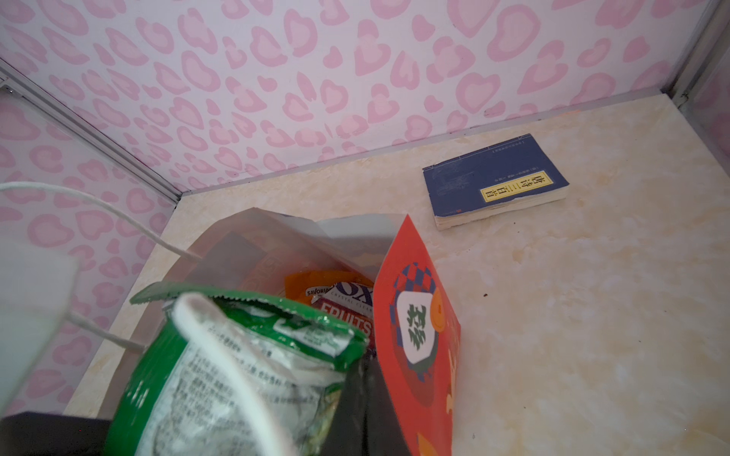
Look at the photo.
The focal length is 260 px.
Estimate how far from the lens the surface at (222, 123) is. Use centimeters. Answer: 59.2 centimeters
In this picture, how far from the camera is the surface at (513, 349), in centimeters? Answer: 30.4 centimeters
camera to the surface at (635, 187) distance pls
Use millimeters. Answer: 343 millimeters
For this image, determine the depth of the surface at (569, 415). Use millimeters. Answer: 260 millimeters
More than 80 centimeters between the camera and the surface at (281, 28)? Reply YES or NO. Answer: NO
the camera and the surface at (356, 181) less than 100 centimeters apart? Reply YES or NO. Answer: YES
